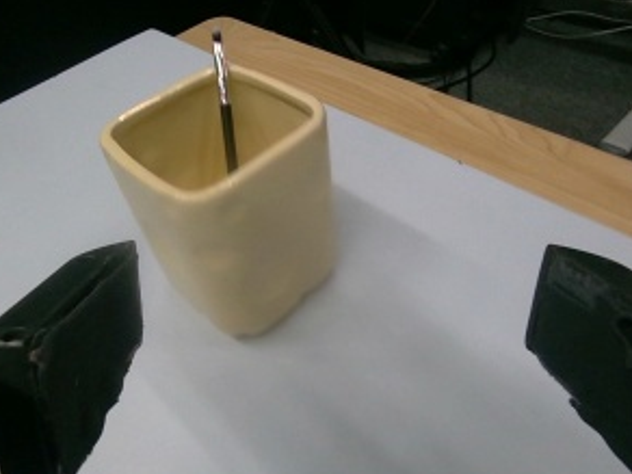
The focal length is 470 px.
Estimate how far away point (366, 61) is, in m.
1.504
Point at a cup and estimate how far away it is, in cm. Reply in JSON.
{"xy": [239, 230], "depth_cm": 19.5}
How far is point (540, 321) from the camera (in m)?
0.090
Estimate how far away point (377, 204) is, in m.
0.317
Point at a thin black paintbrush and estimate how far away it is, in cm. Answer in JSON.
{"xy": [232, 146], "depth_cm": 24.7}
